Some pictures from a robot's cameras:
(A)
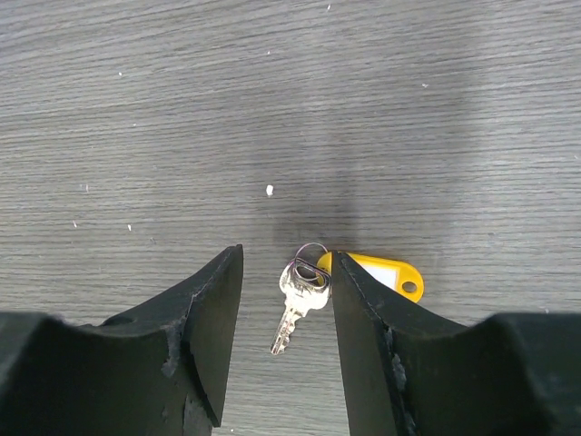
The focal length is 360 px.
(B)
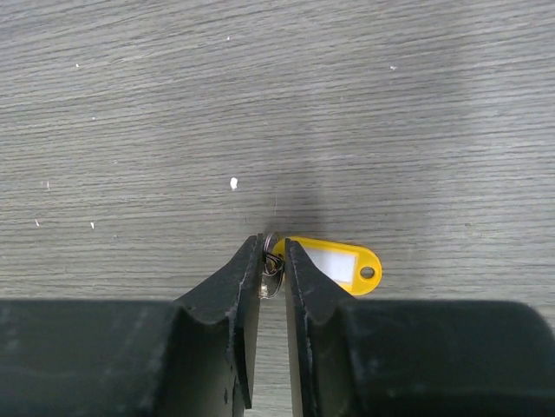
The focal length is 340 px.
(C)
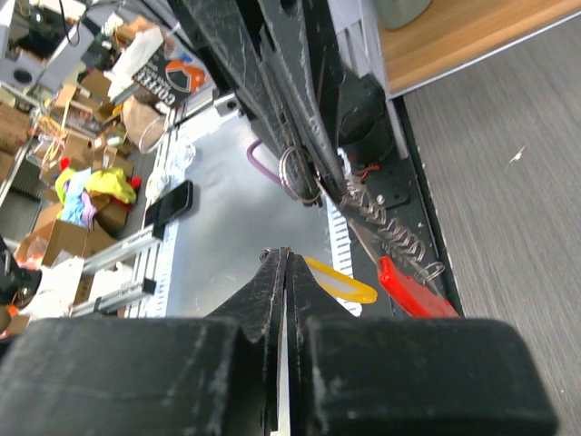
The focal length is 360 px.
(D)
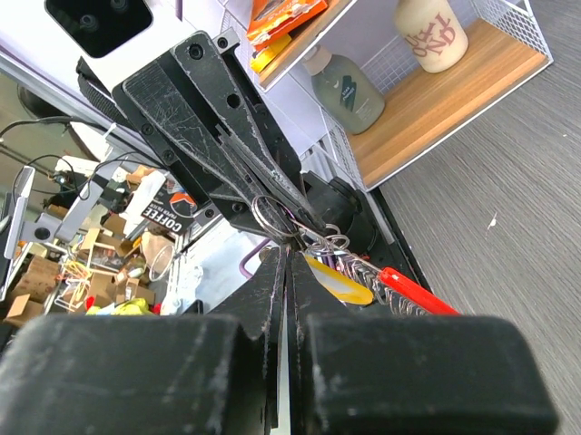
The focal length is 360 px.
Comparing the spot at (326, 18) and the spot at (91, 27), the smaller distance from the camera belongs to the spot at (91, 27).
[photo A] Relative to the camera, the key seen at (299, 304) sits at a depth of 17.4 centimetres.
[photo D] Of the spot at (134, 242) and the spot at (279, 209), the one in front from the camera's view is the spot at (279, 209).
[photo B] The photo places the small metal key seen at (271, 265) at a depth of 15.0 centimetres.
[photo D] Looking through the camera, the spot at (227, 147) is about 17.5 centimetres away.
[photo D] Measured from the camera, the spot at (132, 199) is 131.3 centimetres away.
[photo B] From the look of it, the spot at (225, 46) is 14.7 centimetres from the camera.
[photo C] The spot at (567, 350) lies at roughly 30.2 centimetres from the camera.
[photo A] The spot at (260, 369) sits 18.5 centimetres from the camera.
